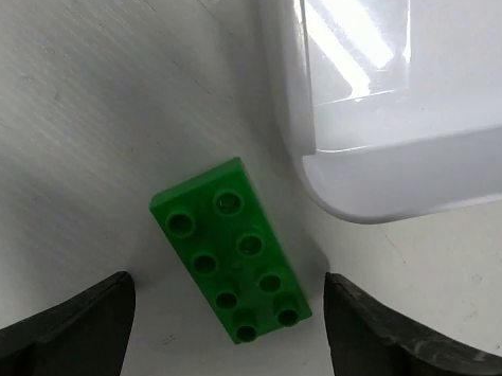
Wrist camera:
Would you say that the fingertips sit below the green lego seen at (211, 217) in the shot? yes
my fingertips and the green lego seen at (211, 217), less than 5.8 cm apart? yes
